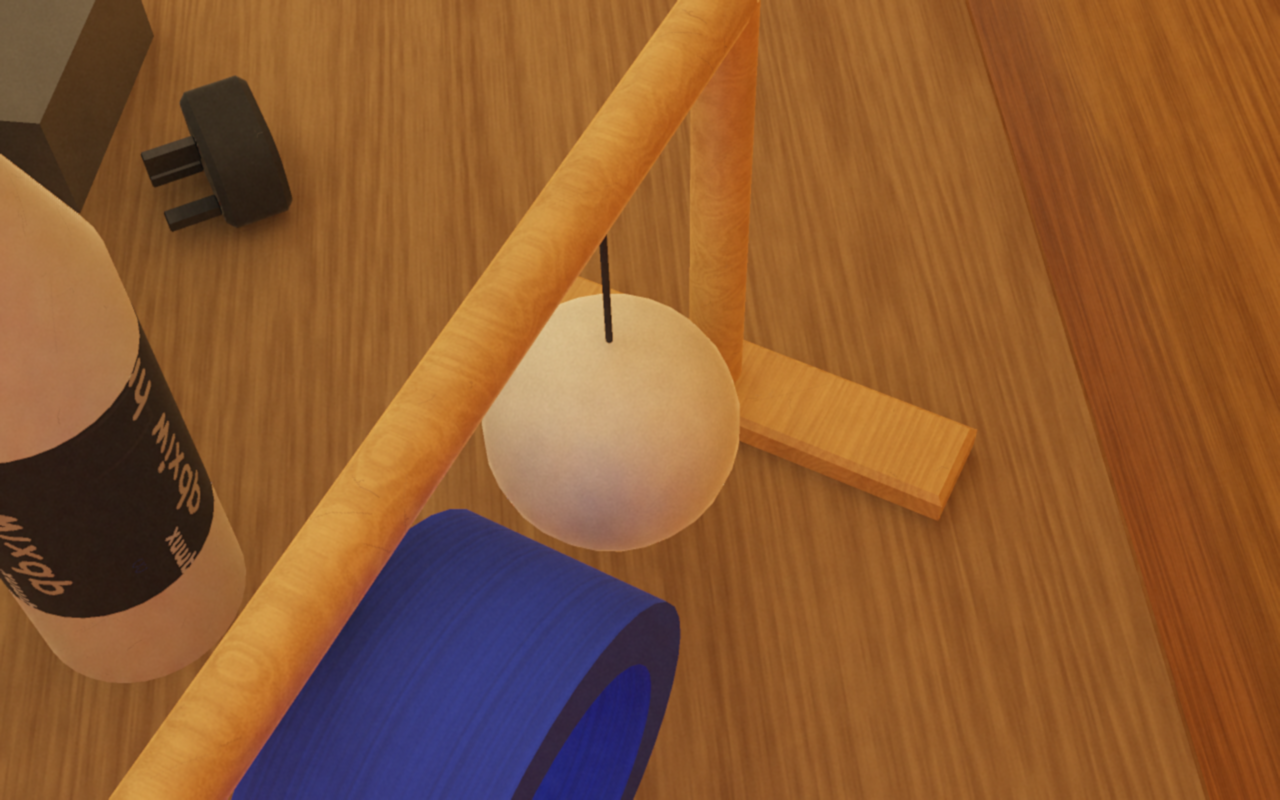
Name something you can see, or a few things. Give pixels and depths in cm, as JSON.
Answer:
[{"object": "charger", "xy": [223, 157], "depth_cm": 52.9}]

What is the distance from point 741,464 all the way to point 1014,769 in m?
0.12

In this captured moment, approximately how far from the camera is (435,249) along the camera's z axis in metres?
0.55

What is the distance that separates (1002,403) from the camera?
0.51 metres

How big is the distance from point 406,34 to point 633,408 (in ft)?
0.89

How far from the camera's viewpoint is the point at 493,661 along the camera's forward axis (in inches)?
11.81

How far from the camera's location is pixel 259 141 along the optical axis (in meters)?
0.53

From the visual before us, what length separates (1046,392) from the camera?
1.681 ft

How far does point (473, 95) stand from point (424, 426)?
1.011 feet

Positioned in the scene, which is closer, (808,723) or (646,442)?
(646,442)

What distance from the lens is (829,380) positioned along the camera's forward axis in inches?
19.77

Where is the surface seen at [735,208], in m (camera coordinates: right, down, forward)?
(0.025, -0.051, 0.434)

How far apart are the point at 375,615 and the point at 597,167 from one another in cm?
10.4

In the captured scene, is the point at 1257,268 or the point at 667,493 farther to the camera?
the point at 1257,268

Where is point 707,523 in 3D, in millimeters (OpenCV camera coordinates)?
(20, 37, 488)

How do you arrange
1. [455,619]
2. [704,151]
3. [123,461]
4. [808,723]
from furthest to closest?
[808,723], [704,151], [123,461], [455,619]

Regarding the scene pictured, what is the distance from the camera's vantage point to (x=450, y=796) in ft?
0.94

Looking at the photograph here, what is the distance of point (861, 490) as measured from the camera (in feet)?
1.62
